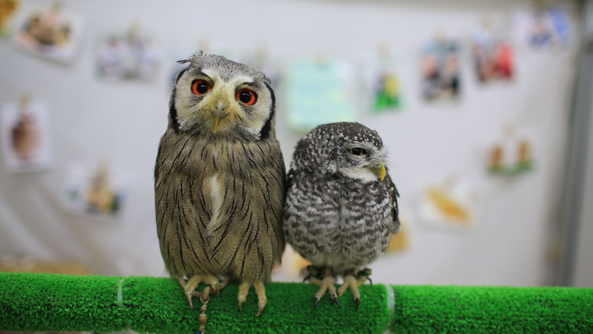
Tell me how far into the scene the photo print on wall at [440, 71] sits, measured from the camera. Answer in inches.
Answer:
I'd say 31.5 inches.
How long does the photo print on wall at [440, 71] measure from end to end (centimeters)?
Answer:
That's around 12.7 centimeters.
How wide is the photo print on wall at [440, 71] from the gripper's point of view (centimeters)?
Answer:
Something like 7.6 centimeters.
